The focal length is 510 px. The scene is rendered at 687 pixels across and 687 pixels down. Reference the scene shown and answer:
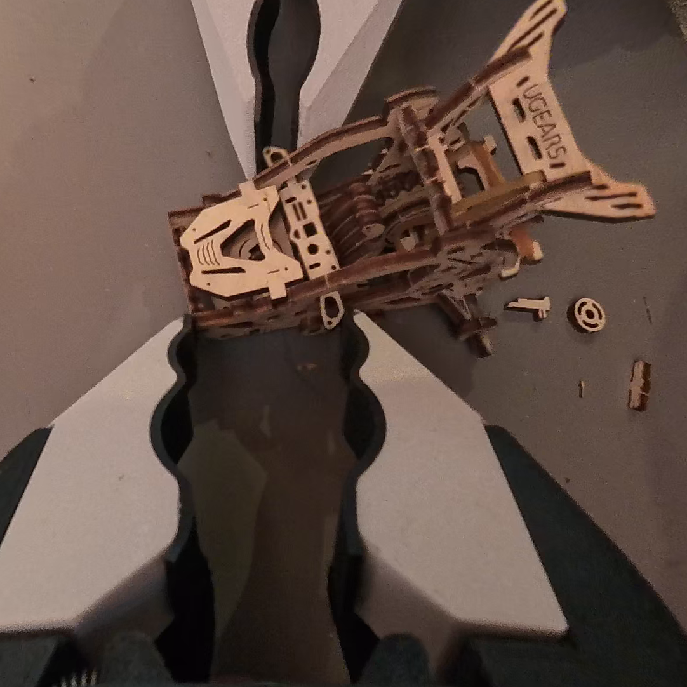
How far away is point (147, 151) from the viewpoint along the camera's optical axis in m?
0.164

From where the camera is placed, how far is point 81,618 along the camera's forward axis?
0.185 ft

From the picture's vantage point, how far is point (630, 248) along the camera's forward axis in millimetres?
226

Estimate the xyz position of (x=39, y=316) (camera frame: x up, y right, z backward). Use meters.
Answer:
(0.008, -0.088, -0.136)

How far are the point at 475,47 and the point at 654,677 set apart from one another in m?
0.236

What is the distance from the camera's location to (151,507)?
72mm

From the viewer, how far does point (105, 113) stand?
0.534 ft

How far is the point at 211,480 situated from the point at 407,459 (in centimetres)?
7.4

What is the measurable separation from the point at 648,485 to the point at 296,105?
6.72 inches

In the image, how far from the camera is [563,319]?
20.3 cm

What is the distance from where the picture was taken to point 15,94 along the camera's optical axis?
0.154 m

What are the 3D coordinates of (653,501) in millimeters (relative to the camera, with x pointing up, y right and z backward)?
(-55, 103, -191)

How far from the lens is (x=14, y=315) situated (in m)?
0.133

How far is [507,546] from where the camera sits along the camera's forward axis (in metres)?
0.074

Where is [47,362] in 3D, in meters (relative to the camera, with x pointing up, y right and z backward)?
(-0.006, -0.084, -0.133)
